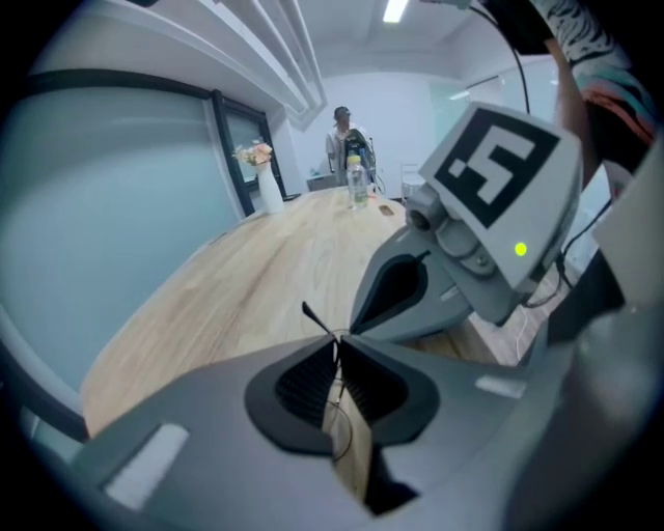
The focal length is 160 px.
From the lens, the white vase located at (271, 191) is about 671 millimetres away.
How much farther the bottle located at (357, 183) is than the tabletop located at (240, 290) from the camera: 246 millimetres.
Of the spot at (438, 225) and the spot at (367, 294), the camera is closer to the spot at (438, 225).
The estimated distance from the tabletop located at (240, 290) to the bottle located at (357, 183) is 471 millimetres.
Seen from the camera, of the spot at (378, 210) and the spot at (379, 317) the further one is the spot at (378, 210).
